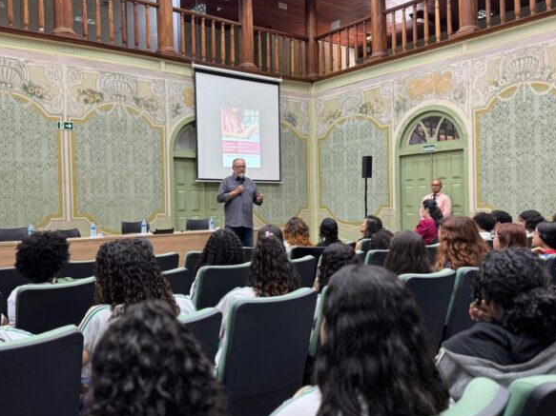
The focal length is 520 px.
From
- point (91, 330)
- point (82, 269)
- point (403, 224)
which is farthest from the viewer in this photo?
point (403, 224)

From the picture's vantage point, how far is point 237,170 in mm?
5913

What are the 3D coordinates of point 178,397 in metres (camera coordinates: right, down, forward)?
(-0.13, 0.24, 0.66)

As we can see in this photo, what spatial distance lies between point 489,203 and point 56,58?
20.5 feet

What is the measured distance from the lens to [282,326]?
1.87 meters

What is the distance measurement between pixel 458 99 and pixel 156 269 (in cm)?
660

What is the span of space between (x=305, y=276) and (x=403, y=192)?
17.1 ft

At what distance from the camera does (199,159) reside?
8.11 m

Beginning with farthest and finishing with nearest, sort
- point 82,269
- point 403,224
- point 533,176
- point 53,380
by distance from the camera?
point 403,224 > point 533,176 > point 82,269 > point 53,380

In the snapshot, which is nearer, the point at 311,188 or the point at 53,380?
the point at 53,380

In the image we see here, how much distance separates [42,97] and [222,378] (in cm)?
622

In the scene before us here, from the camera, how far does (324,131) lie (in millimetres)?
9438

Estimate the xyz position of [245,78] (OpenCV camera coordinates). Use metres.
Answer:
(-0.54, -2.15, 8.59)

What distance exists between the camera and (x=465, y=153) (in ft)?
24.6

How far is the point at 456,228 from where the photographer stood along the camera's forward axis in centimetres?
301

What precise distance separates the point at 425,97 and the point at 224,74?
124 inches

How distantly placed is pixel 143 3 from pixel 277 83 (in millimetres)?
2582

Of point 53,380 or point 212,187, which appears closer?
point 53,380

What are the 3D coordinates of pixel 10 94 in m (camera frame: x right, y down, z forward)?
(-3.47, -1.47, 6.57)

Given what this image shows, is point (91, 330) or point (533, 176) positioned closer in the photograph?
point (91, 330)

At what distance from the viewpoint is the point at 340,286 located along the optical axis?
0.93 meters

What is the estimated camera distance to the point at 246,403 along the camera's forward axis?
71.9 inches

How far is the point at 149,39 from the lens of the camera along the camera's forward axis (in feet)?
25.2
